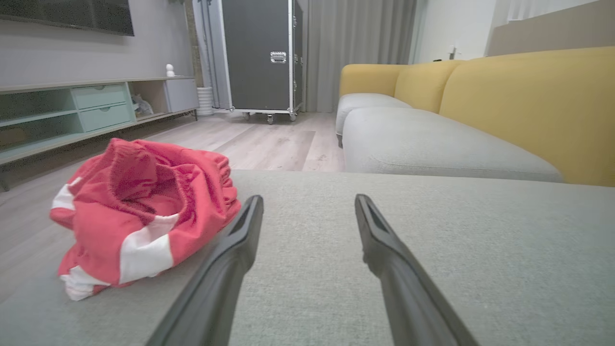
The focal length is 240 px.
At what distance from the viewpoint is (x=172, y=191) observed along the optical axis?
274mm

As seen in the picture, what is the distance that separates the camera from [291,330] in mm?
181

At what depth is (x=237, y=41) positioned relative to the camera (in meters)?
2.350

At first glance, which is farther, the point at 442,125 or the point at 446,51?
the point at 446,51

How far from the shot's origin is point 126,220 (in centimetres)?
19.4

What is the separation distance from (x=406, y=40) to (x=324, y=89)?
1.293 metres

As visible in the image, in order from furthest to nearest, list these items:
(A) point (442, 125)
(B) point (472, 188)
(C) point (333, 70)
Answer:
1. (C) point (333, 70)
2. (A) point (442, 125)
3. (B) point (472, 188)

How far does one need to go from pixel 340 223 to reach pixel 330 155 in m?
1.462

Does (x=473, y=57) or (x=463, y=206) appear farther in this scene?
(x=473, y=57)

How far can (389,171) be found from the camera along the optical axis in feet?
2.156

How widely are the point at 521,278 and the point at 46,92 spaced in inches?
91.93

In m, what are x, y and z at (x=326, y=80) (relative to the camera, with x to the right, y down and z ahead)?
(0.278, -1.519, 3.464)

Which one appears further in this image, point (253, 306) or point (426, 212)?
point (426, 212)

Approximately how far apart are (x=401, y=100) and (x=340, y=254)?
2452mm

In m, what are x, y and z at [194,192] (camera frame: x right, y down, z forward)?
(-0.118, 0.010, 0.244)

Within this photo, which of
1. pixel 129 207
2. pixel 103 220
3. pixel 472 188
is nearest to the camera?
pixel 103 220

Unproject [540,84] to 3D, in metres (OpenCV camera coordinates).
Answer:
(0.814, -0.347, 0.782)

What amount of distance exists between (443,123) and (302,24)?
2928 mm

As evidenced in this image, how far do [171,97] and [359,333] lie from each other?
2725mm

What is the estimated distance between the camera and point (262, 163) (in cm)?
155.8

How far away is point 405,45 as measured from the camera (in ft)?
10.562

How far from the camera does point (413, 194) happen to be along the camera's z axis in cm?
36.8

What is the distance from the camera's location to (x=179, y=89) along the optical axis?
2.406 meters
